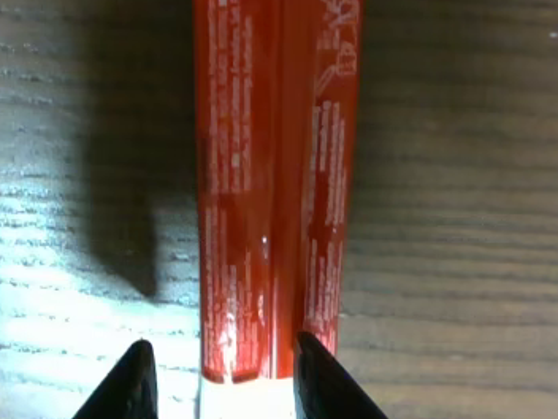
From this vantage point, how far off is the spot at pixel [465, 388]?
5.1in

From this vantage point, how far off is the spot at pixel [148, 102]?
3.7in

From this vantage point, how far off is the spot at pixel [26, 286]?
4.0in

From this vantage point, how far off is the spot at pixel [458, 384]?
5.1in

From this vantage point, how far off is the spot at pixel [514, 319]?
4.9in

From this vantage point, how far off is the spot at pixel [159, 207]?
4.0in

